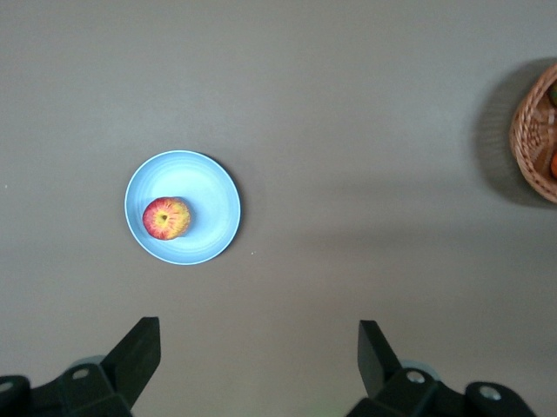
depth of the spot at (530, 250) about 60.9 centimeters
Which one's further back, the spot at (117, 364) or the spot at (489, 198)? the spot at (489, 198)
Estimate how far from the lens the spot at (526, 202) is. about 59.4 centimeters
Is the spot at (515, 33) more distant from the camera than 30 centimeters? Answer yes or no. yes
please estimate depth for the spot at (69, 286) about 62.4 centimeters
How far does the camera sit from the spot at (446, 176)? about 58.6 centimeters
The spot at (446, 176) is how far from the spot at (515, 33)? about 25.1 centimeters
